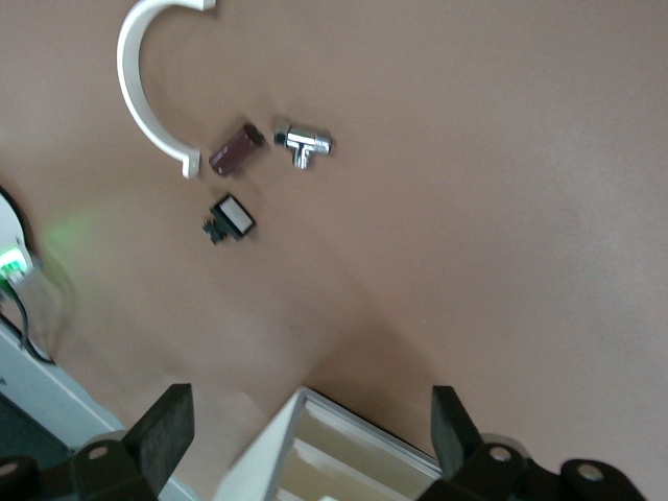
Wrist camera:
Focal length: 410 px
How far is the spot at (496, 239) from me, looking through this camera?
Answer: Estimated at 0.435 metres.
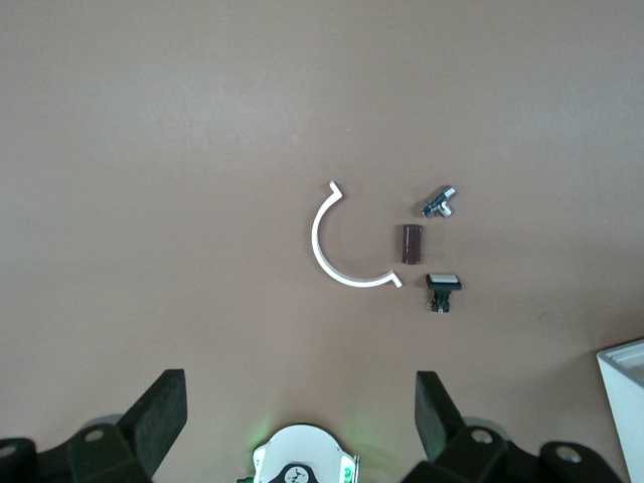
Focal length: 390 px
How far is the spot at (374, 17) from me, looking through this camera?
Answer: Estimated at 0.569 metres.
